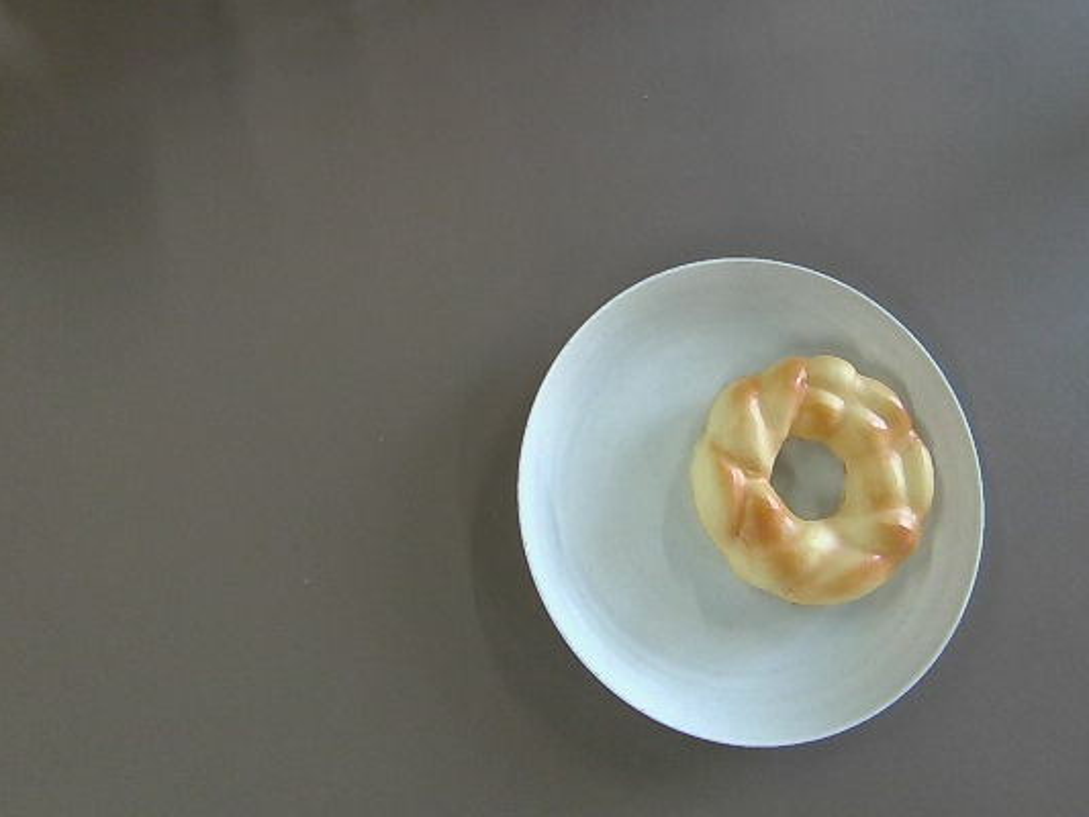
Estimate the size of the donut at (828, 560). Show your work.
Physical span ≈ 10.0 cm
Edges: (758, 374), (867, 591)
Span in the image = sqrt((867 - 758)^2 + (591 - 374)^2) = 243 px
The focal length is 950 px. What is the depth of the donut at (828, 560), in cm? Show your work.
Distance = focal length * physical span / span in the image = 950 * 10.0 / 243 = 39.1 cm
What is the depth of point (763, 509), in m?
0.39
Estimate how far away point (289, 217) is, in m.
0.41
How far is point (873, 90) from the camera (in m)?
0.47
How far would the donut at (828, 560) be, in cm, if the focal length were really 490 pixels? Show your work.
Distance = focal length * physical span / span in the image = 490 * 10.0 / 243 = 20.2 cm
